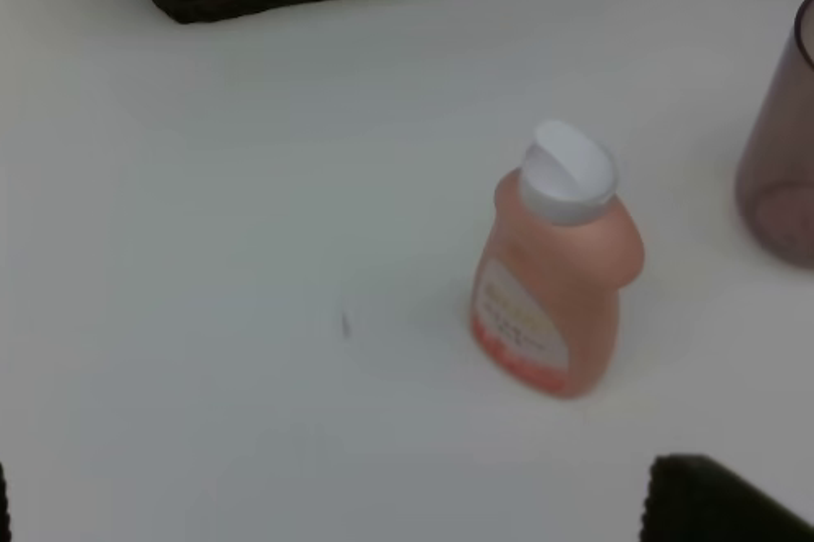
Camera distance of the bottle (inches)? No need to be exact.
12

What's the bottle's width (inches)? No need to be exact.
2

